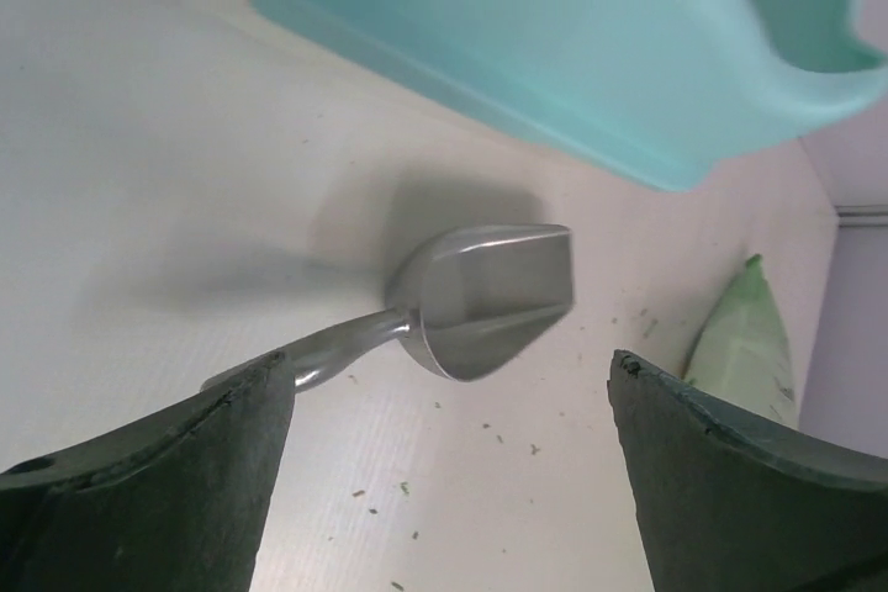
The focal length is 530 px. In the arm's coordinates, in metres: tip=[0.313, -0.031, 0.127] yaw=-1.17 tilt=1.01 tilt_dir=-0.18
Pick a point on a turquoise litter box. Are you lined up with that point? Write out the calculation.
Turquoise litter box: pixel (655, 85)
Going straight down, the gripper lands at: (272, 317)
Offset right in the picture ≈ 0.095 m
Offset up in the picture ≈ 0.092 m
Picture right, in the arm's axes = (cos(yaw), sin(yaw)) = (cos(-1.17), sin(-1.17)) = (0.390, -0.921)
Picture up, in the arm's axes = (-sin(yaw), cos(yaw)) = (0.921, 0.390)
Move = offset right * picture right + offset up * picture up = 0.095 * (0.390, -0.921) + 0.092 * (0.921, 0.390) = (0.122, -0.052) m
New position = tip + move = (0.313, -0.031) + (0.122, -0.052) = (0.435, -0.083) m
Length of the move = sqrt(0.122^2 + (-0.052)^2) = 0.133 m
Lined up (within 0.02 m)? 0.133 >= 0.02, so no
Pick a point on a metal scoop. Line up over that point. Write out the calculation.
Metal scoop: pixel (481, 289)
Going straight down, the gripper lands at: (272, 317)
Offset right in the picture ≈ 0.122 m
Offset up in the picture ≈ 0.007 m
Picture right, in the arm's axes = (cos(yaw), sin(yaw)) = (cos(-1.17), sin(-1.17)) = (0.390, -0.921)
Picture up, in the arm's axes = (-sin(yaw), cos(yaw)) = (0.921, 0.390)
Move = offset right * picture right + offset up * picture up = 0.122 * (0.390, -0.921) + 0.007 * (0.921, 0.390) = (0.054, -0.110) m
New position = tip + move = (0.313, -0.031) + (0.054, -0.110) = (0.367, -0.141) m
Length of the move = sqrt(0.054^2 + (-0.110)^2) = 0.123 m
Already lined up (within 0.02 m)? 0.123 >= 0.02, so no
